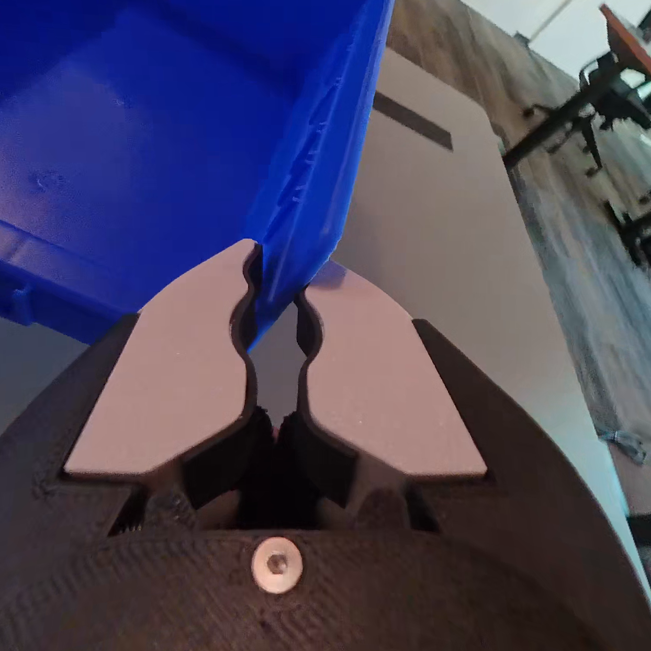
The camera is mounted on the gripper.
The spot at (639, 478) sits 1706 millimeters from the camera.
The spot at (345, 332) appears at a camera distance of 94 millimeters.
Out of the spot at (631, 304) and the spot at (86, 39), the one further from the camera is the spot at (631, 304).
Along the camera's viewing axis, the spot at (423, 78) is 586 millimeters out.
Measured point to point, the spot at (510, 20) and the spot at (24, 290) are 5273 millimeters apart.
Going straight from the spot at (345, 332) to the spot at (631, 304) covers 2781 millimeters.
The spot at (510, 20) has a depth from the camera of 4016 millimeters.
The picture puts the spot at (24, 290) at a depth of 110 millimeters.
